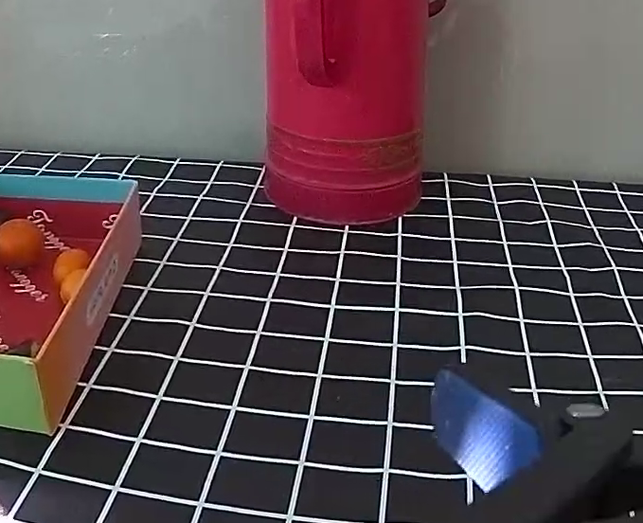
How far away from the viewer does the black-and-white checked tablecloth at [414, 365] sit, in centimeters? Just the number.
45.5
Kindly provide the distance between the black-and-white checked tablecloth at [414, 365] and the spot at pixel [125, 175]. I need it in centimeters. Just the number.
38.2
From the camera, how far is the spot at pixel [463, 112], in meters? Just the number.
0.708
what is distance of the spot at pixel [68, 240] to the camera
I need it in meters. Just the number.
0.570
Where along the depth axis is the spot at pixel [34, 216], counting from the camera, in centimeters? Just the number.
56.3
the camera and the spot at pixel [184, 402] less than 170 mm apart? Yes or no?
no
